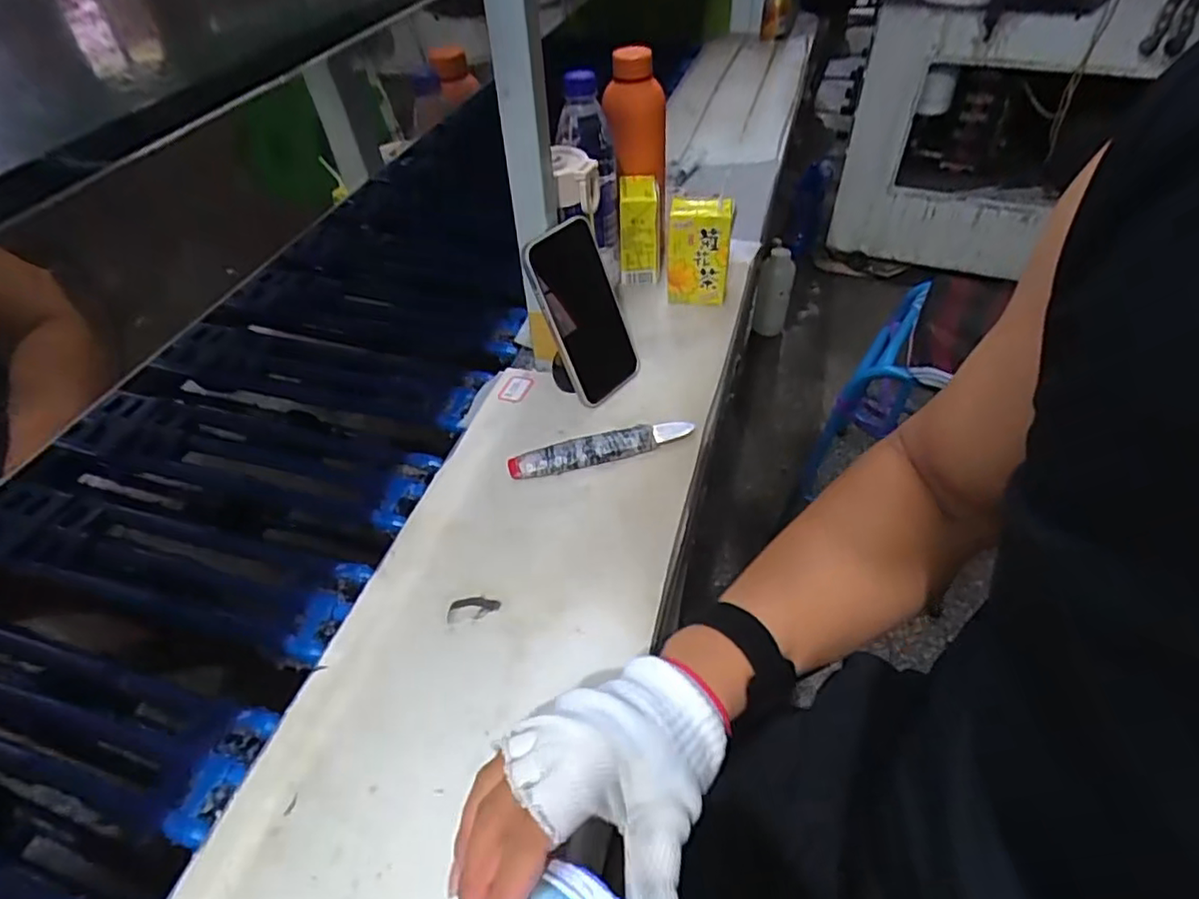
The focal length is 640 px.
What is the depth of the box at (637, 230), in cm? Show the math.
Edges: (640, 175), (639, 284)
Real span ~ 12.7 cm
Span in the image = sqrt((640 - 639)**2 + (284 - 175)**2) = 109 px
Distance from the camera = focal length * real span / span in the image = 640 * 12.7 / 109 = 74.6 cm
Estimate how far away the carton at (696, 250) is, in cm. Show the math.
Edges: (703, 198), (692, 305)
Real span ~ 11.8 cm
Span in the image = sqrt((703 - 692)**2 + (305 - 198)**2) = 108 px
Distance from the camera = focal length * real span / span in the image = 640 * 11.8 / 108 = 69.9 cm
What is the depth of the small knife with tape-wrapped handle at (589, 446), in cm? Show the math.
Edges: (508, 470), (695, 426)
Real span ~ 17.2 cm
Span in the image = sqrt((695 - 508)**2 + (470 - 426)**2) = 192 px
Distance from the camera = focal length * real span / span in the image = 640 * 17.2 / 192 = 57.3 cm
